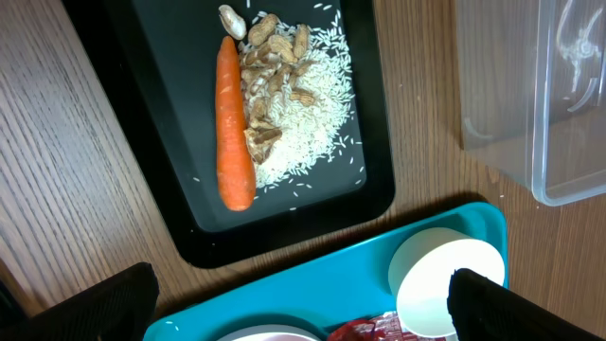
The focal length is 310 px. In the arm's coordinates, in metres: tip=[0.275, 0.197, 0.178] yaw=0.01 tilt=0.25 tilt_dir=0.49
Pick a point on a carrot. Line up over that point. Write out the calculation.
Carrot: at (234, 162)
Spot straight below the gripper: (259, 147)
Gap right in the picture ≈ -0.020 m
Gap up in the picture ≈ -0.011 m
Picture right, in the arm's axes = (cos(yaw), sin(yaw)) = (cos(0.01), sin(0.01)) = (1.000, 0.010)
Picture up, in the arm's axes = (-sin(yaw), cos(yaw)) = (-0.010, 1.000)
Move = gap right * picture right + gap up * picture up = -0.020 * (1.000, 0.010) + (-0.011) * (-0.010, 1.000) = (-0.020, -0.011) m
New position = tip + move = (0.275, 0.197) + (-0.020, -0.011) = (0.255, 0.186) m
Distance to move = sqrt((-0.020)^2 + (-0.011)^2) = 0.023 m
Already lined up (within 0.02 m)? 0.023 >= 0.02, so no
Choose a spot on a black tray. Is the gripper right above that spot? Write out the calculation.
Black tray: at (150, 38)
Spot straight below the gripper: (259, 147)
Gap right in the picture ≈ -0.074 m
Gap up in the picture ≈ 0.080 m
Picture right, in the arm's axes = (cos(yaw), sin(yaw)) = (cos(0.01), sin(0.01)) = (1.000, 0.010)
Picture up, in the arm's axes = (-sin(yaw), cos(yaw)) = (-0.010, 1.000)
Move = gap right * picture right + gap up * picture up = -0.074 * (1.000, 0.010) + 0.080 * (-0.010, 1.000) = (-0.075, 0.079) m
New position = tip + move = (0.275, 0.197) + (-0.075, 0.079) = (0.200, 0.276) m
Distance to move = sqrt((-0.075)^2 + 0.079^2) = 0.109 m
Lined up (within 0.02 m)? 0.109 >= 0.02, so no
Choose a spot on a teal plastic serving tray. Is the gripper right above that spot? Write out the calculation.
Teal plastic serving tray: at (331, 292)
Spot straight below the gripper: (259, 147)
Gap right in the picture ≈ 0.075 m
Gap up in the picture ≈ -0.177 m
Picture right, in the arm's axes = (cos(yaw), sin(yaw)) = (cos(0.01), sin(0.01)) = (1.000, 0.010)
Picture up, in the arm's axes = (-sin(yaw), cos(yaw)) = (-0.010, 1.000)
Move = gap right * picture right + gap up * picture up = 0.075 * (1.000, 0.010) + (-0.177) * (-0.010, 1.000) = (0.077, -0.176) m
New position = tip + move = (0.275, 0.197) + (0.077, -0.176) = (0.352, 0.021) m
Distance to move = sqrt(0.077^2 + (-0.176)^2) = 0.192 m
Lined up (within 0.02 m)? 0.192 >= 0.02, so no
